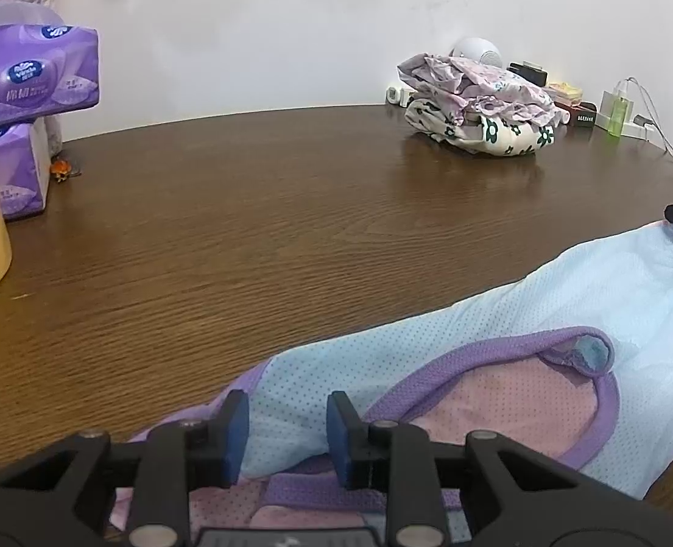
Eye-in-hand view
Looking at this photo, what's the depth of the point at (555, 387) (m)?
0.192 metres
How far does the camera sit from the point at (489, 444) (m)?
0.088 metres
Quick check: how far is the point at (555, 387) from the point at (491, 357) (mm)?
36 millimetres
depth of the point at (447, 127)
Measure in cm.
47.2 centimetres
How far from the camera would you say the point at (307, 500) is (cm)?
13.0 centimetres
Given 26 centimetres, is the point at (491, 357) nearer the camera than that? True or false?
true
